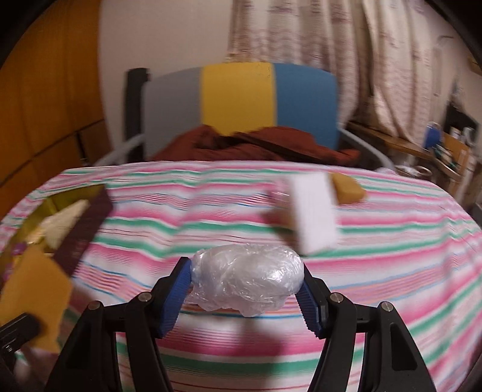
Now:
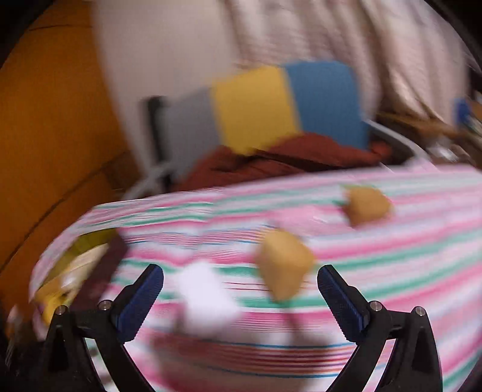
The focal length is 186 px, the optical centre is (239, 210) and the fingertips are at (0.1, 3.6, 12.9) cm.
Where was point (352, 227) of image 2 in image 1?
[332, 205]
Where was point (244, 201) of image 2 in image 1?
[233, 173]
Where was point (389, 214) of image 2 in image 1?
[362, 200]
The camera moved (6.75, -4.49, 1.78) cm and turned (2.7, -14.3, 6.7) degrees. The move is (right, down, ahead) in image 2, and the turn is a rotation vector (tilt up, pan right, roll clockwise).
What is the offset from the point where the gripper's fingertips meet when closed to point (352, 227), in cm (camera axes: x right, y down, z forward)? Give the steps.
Match in image 1: (332, 205)
Lens distortion: too large to triangulate
Depth by eye ≈ 23.2 cm
Right of the camera ≈ 16.2 cm
Down from the camera ≈ 2.3 cm
Offset = (right, down, depth) - fingertips = (16.2, 2.3, 23.2) - (0.1, 3.6, 12.9) = (16.1, -1.3, 10.3) cm
Between the fingers? no
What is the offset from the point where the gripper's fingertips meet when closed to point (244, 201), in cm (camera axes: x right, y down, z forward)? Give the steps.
Match in image 1: (233, 173)
Lens distortion: small
With the camera's turn undone = (233, 173) rotated by (-2.7, 14.3, -6.7) degrees = (276, 180)
Parallax in x = 276 - 244 = 32 px
Pixels from centre = 276 - 239 = 37 px
Depth = (focal length · move right - pixels from centre · move ahead) / parallax = (186 · 6.75 - 37 · 1.78) / 32 = (1255.5 - 65.86) / 32 = 1189.64 / 32 = 37.2 cm
Right of the camera = (x - centre x) · depth / focal length = (244 - 239) · 37.2 / 186 = 1.0 cm
Down from the camera = (y - centre y) · depth / focal length = (201 - 210) · 37.2 / 186 = -1.8 cm
Offset = (right, down, depth) - fingertips = (1.0, -1.8, 37.2) - (0.1, 3.6, 12.9) = (0.9, -5.4, 24.3) cm
Between the fingers? no
